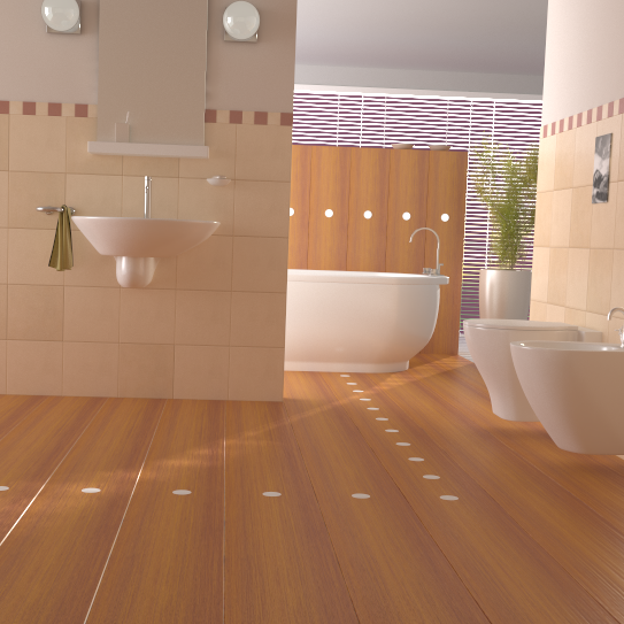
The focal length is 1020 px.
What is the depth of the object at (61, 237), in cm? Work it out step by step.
Endpoints: (69, 208), (56, 270)
Physical span ≈ 29.2 cm
Apparent span = sqrt((69 - 56)^2 + (270 - 208)^2) = 63 px
Distance = focal length * physical span / apparent span = 1020 * 29.2 / 63 = 472.8 cm
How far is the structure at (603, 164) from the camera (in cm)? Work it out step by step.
Endpoints: (603, 134), (599, 202)
Physical span ≈ 28.1 cm
Apparent span = sqrt((603 - 599)^2 + (202 - 134)^2) = 68 px
Distance = focal length * physical span / apparent span = 1020 * 28.1 / 68 = 421.5 cm
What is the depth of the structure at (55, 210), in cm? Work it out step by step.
Endpoints: (36, 208), (75, 212)
Physical span ≈ 18.0 cm
Apparent span = sqrt((75 - 36)^2 + (212 - 208)^2) = 39 px
Distance = focal length * physical span / apparent span = 1020 * 18.0 / 39 = 470.8 cm
